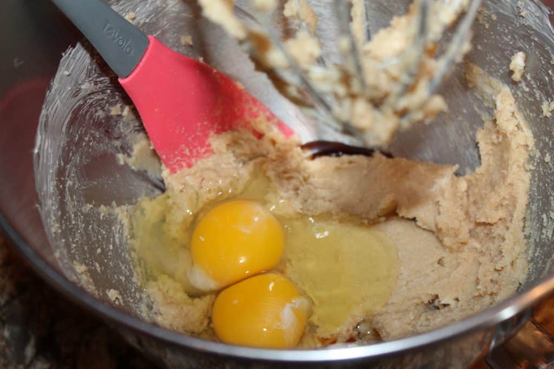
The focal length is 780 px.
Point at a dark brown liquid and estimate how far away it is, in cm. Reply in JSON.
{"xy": [337, 150], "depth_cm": 35.8}
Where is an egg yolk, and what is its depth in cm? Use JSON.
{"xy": [261, 313], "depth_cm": 29.6}
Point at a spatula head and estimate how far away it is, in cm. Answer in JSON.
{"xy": [189, 104], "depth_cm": 33.2}
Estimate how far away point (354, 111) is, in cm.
27.7
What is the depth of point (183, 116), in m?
0.332
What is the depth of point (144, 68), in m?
0.307
